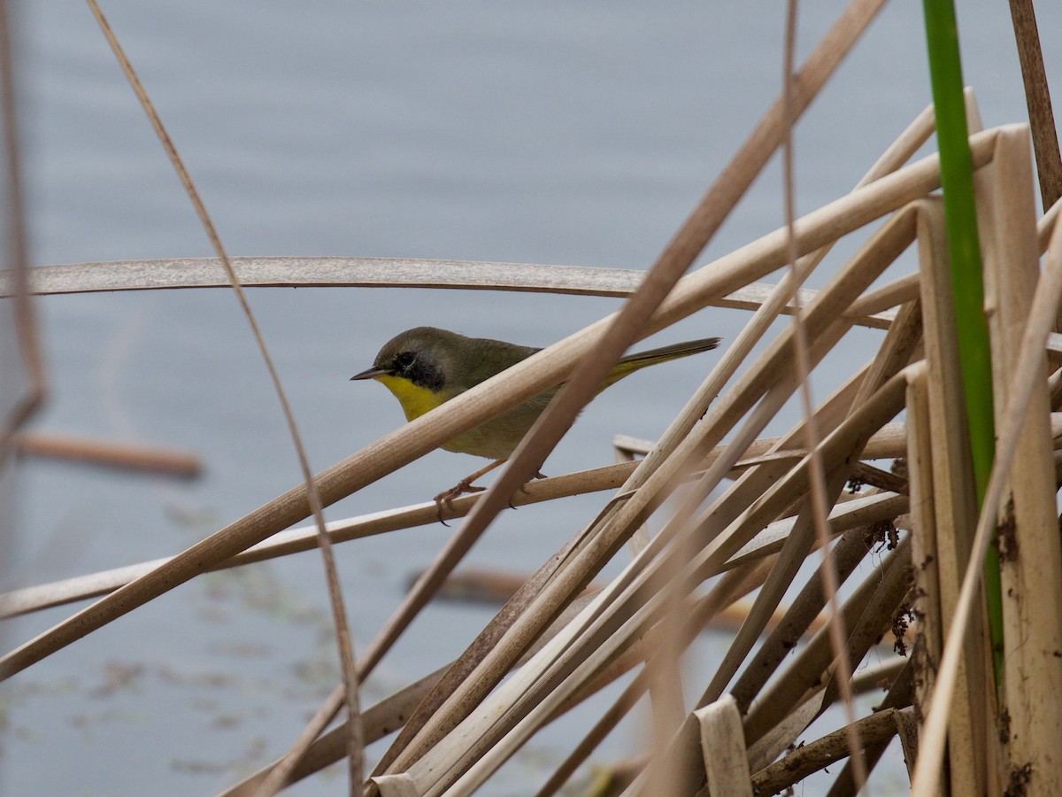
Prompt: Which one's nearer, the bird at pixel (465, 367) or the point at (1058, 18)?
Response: the bird at pixel (465, 367)

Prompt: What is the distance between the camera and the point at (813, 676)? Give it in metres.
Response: 0.401 metres

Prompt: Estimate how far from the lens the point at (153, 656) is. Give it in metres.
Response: 0.733 metres

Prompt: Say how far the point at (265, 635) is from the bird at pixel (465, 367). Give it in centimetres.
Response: 21.7 centimetres

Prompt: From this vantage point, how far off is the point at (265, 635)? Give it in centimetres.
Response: 76.1 centimetres

